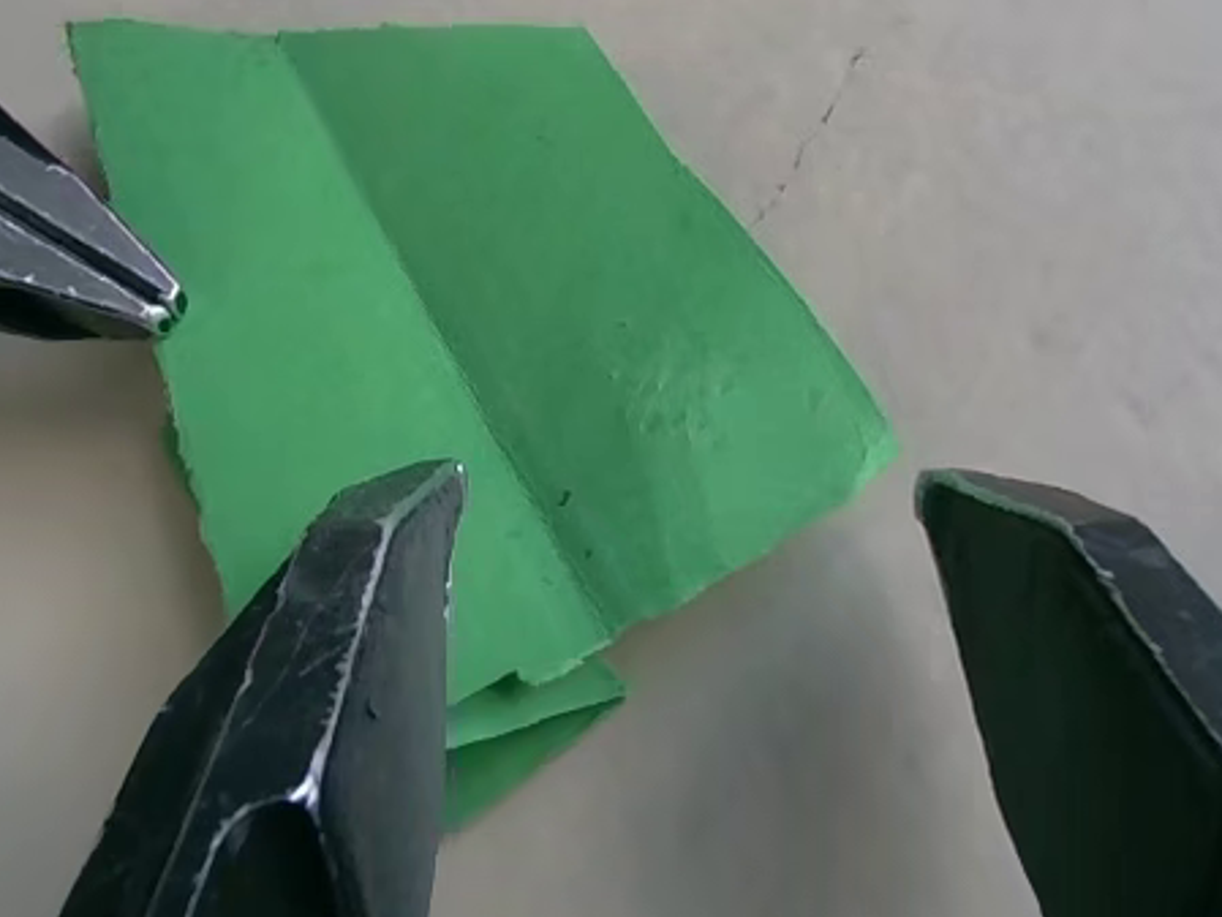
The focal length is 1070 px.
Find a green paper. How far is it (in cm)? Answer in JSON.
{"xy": [442, 246], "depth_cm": 14.5}
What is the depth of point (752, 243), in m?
0.14
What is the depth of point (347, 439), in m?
0.13
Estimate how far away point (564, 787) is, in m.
0.11
